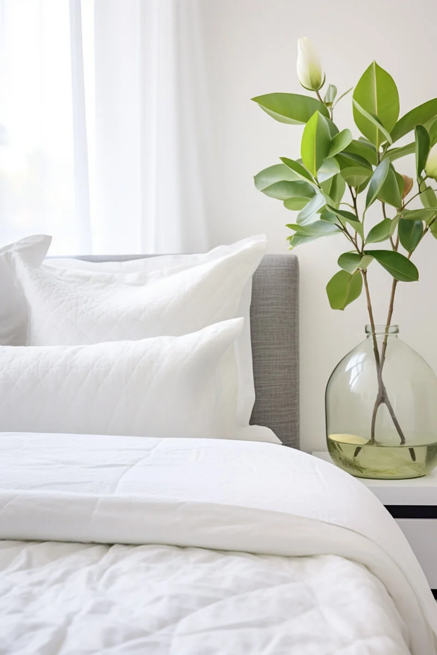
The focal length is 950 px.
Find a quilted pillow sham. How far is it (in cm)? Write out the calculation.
Location: (146, 302)
Edge pixels: (26, 298), (248, 304)
Size in the image = √((248 - 26)² + (304 - 298)²) = 222 px
Real size ≈ 51.0 cm
Distance from the camera = focal length · real size / size in the image = 950 · 51.0 / 222 = 218.2 cm
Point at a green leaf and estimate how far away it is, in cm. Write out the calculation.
Location: (376, 104)
Edge pixels: (375, 61), (377, 148)
Size in the image = √((377 - 375)² + (148 - 61)²) = 87 px
Real size ≈ 19.1 cm
Distance from the camera = focal length · real size / size in the image = 950 · 19.1 / 87 = 208.6 cm
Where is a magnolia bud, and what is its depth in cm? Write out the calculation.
Location: (308, 65)
Edge pixels: (303, 37), (314, 90)
Size in the image = √((314 - 303)² + (90 - 37)²) = 54 px
Real size ≈ 12.5 cm
Distance from the camera = focal length · real size / size in the image = 950 · 12.5 / 54 = 219.9 cm
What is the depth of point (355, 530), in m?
1.436
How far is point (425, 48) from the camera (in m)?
2.449
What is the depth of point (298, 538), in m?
1.419
